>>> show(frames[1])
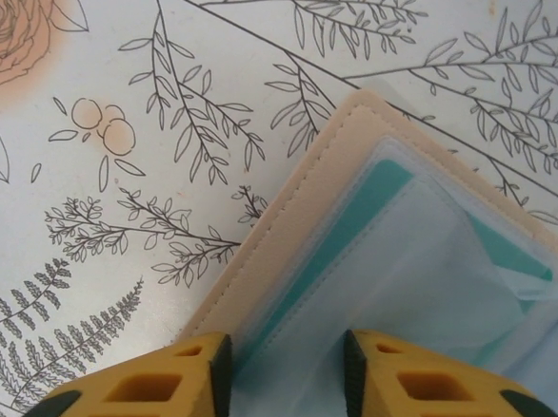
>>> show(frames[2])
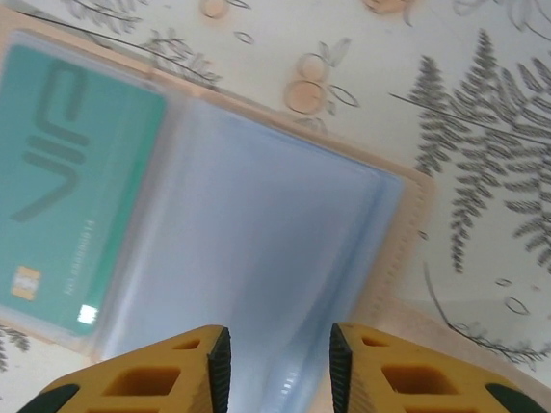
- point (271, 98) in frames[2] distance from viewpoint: 127 millimetres
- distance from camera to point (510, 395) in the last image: 60 millimetres
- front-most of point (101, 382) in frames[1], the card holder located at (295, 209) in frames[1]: point (101, 382) in frames[1]
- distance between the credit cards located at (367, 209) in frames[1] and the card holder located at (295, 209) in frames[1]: 18 millimetres
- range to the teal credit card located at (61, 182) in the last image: 130 millimetres
